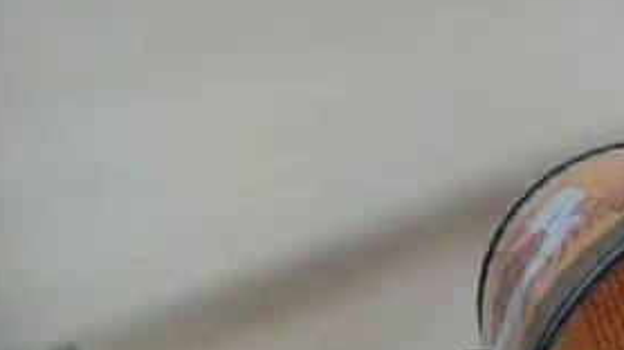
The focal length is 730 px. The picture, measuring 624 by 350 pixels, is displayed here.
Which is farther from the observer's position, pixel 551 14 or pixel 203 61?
pixel 551 14

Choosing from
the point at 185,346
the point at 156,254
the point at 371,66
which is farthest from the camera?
the point at 185,346

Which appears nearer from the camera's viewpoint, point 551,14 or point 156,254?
point 156,254

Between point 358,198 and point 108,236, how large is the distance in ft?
0.227

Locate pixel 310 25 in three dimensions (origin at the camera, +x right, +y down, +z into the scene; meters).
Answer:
(0.001, -0.045, 0.230)

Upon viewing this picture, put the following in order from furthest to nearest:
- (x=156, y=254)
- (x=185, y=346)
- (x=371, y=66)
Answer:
(x=185, y=346) → (x=371, y=66) → (x=156, y=254)

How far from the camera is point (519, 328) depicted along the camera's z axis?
0.099 m

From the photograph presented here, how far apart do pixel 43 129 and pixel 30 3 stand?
0.120 ft

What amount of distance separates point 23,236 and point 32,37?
5.5 cm

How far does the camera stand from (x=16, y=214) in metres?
0.198

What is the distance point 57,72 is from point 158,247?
0.055m

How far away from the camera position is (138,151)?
20.9 cm

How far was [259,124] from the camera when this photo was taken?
21.8 centimetres

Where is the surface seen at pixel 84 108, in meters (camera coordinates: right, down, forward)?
(-0.060, -0.017, 0.210)

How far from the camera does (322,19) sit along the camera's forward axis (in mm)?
232

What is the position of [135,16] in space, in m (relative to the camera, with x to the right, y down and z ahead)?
(-0.048, -0.044, 0.221)

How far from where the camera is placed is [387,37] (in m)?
0.234

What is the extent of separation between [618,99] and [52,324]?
19.1 cm

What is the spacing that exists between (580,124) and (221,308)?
0.618 feet

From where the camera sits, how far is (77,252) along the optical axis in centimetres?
19.8

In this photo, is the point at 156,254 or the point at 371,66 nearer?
the point at 156,254

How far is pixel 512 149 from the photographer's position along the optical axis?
0.757 ft

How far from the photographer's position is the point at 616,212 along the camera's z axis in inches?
4.04
